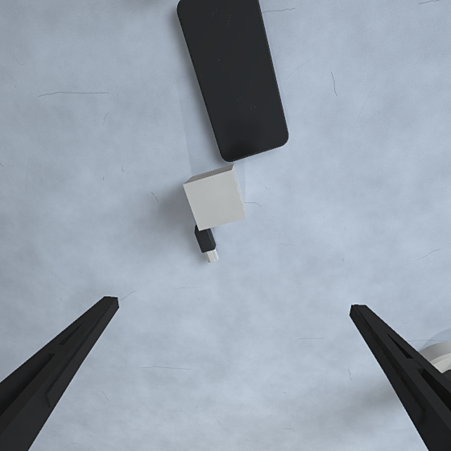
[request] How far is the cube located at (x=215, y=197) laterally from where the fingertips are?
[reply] left: 0.018 metres
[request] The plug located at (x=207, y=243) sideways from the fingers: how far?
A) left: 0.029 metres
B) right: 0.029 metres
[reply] A
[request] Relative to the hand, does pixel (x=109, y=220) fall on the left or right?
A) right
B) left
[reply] B
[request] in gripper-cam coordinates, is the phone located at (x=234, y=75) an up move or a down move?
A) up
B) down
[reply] A
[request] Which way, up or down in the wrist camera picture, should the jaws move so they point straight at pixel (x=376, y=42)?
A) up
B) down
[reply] A
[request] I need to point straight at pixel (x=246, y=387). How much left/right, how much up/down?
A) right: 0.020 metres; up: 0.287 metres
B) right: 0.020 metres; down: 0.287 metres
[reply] B
